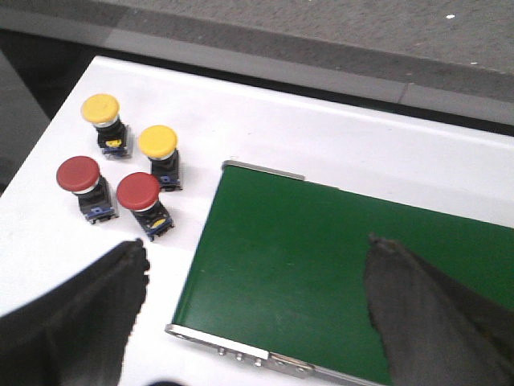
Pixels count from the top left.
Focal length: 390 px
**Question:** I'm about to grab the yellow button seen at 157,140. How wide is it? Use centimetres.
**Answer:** A gripper closing on the yellow button seen at 157,140 needs an opening of about 3.7 centimetres.

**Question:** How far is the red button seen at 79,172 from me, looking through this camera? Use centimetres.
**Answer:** From where the picture was taken, the red button seen at 79,172 is about 36.1 centimetres away.

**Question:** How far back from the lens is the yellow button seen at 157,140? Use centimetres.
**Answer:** Relative to the camera, the yellow button seen at 157,140 sits at a depth of 38.2 centimetres.

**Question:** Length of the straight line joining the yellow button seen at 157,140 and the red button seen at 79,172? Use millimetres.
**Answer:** The distance from the yellow button seen at 157,140 to the red button seen at 79,172 is 76 millimetres.

